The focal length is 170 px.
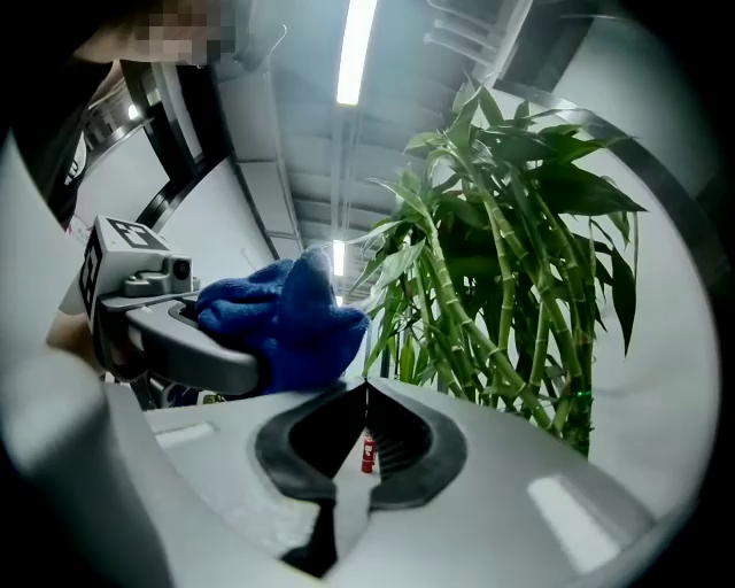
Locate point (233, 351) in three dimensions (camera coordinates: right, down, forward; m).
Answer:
(-0.072, 0.032, 0.076)

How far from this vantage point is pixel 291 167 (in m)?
1.900

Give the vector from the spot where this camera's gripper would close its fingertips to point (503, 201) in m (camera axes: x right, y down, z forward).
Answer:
(0.231, -0.204, 0.118)

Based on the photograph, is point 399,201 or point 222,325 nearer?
point 222,325

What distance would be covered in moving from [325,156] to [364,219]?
3.762 feet

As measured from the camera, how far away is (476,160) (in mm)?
214

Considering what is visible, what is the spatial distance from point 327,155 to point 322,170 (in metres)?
0.237

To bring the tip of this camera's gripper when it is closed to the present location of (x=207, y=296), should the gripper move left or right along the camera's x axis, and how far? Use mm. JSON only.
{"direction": "left", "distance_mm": 94}

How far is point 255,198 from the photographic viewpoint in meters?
1.949

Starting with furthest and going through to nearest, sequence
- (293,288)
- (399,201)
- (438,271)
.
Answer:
(399,201), (438,271), (293,288)

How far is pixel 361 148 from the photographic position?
166.8cm

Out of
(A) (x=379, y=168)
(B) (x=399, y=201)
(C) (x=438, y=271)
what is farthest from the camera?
(A) (x=379, y=168)

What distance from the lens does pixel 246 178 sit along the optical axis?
1658mm

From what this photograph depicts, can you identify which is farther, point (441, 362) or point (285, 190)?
point (285, 190)

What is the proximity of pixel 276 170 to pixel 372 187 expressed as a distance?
1.248 m

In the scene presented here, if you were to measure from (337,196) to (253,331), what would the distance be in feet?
8.606

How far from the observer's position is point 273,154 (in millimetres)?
1436

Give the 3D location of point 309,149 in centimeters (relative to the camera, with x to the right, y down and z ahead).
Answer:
(-72.0, -173.4, 168.8)

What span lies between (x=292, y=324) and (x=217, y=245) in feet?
9.032

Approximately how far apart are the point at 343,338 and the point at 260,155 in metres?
2.366

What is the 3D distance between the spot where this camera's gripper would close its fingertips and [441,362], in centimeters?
20.5

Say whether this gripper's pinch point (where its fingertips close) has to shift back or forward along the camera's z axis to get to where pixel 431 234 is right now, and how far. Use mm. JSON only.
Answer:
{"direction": "forward", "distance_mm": 171}

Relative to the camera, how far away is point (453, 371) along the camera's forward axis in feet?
0.797

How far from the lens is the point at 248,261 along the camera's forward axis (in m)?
2.711

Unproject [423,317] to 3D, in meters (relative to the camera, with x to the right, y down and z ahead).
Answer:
(0.099, 0.046, 0.306)

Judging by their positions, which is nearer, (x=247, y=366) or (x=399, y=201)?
(x=247, y=366)

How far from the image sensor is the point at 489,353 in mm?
167
